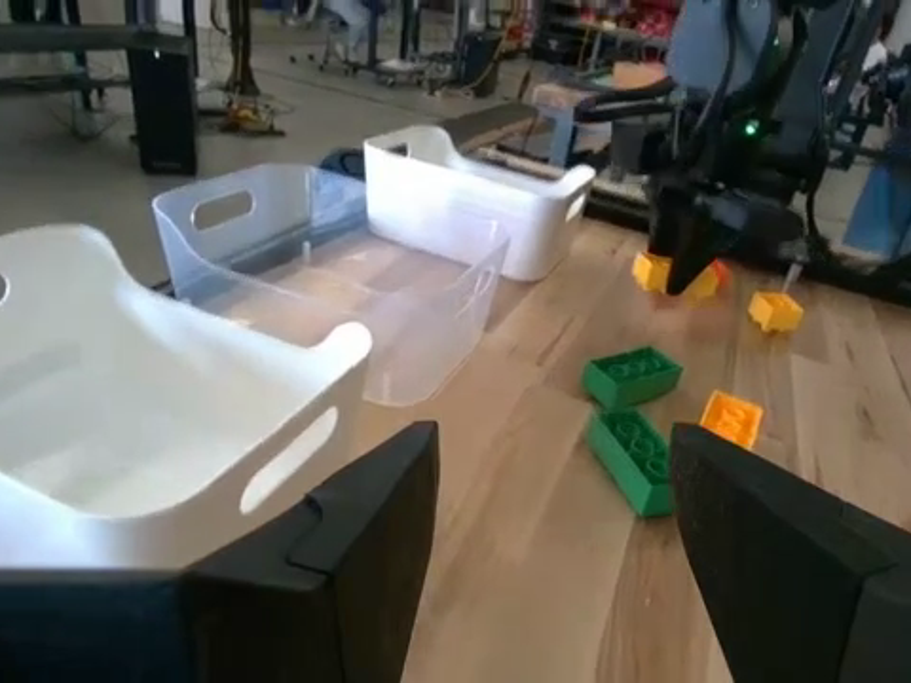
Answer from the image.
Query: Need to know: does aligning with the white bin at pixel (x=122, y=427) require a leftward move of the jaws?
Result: yes
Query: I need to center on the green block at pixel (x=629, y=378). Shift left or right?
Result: right
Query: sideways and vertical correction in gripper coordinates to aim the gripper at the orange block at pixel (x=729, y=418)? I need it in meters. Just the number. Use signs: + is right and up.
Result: (0.123, -0.112)
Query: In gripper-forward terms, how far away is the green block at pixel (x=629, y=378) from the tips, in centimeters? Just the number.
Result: 27.4
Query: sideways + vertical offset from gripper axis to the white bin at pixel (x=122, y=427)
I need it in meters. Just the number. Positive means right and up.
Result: (-0.206, -0.088)
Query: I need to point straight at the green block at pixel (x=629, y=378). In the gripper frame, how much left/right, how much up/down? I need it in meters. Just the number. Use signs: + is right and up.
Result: (0.067, -0.100)
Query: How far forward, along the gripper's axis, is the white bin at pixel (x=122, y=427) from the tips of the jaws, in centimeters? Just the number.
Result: 17.8
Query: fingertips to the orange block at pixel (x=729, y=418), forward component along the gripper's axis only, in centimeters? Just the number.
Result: 24.0
